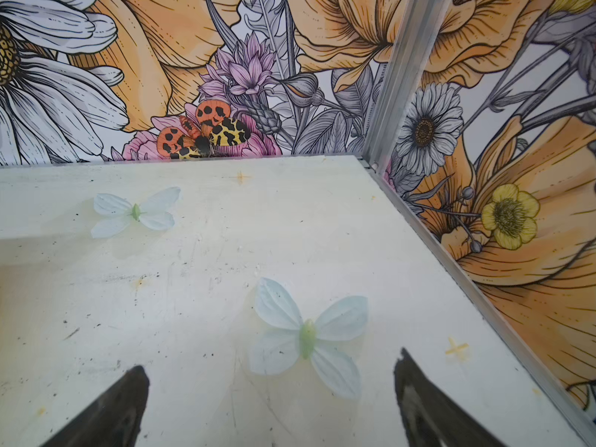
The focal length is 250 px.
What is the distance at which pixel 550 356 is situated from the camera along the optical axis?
0.888ft

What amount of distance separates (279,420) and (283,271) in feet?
0.388

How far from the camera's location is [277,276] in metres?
0.246

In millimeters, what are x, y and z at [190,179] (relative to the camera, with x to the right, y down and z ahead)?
(-156, -59, 347)

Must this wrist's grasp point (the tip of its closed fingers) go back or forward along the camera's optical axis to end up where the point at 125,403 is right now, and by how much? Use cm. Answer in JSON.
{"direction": "back", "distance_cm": 2.0}

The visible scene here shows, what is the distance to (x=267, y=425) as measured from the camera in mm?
158

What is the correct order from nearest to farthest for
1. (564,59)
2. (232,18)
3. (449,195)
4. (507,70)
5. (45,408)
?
(45,408)
(564,59)
(507,70)
(232,18)
(449,195)

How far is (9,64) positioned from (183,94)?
20.6 centimetres

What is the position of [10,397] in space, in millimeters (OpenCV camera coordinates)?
(-194, 109, 142)

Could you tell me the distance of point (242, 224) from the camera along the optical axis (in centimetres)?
29.4

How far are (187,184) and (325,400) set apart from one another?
29.1cm

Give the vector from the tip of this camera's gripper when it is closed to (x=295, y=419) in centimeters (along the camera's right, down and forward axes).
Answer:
(0.9, 6.9, 7.2)

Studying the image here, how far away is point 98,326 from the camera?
0.605ft

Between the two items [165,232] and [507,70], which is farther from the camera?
[507,70]

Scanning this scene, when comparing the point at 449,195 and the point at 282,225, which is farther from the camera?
the point at 449,195

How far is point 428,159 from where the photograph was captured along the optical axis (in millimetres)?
404

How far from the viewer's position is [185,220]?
286 millimetres

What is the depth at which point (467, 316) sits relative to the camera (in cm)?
24.6

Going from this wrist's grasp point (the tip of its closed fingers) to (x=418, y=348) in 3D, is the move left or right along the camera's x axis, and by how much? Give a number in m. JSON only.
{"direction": "right", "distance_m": 0.109}

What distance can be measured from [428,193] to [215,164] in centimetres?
33.2

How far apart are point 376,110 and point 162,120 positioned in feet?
1.175

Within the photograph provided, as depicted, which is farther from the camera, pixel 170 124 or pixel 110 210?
pixel 170 124

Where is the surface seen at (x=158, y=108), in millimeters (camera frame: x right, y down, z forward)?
(-212, -162, 362)

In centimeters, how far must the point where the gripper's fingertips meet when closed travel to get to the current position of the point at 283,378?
10.4

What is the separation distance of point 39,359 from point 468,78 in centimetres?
50.6

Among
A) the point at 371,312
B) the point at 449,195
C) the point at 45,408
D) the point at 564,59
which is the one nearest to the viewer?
the point at 45,408

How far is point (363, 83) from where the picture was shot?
0.431 metres
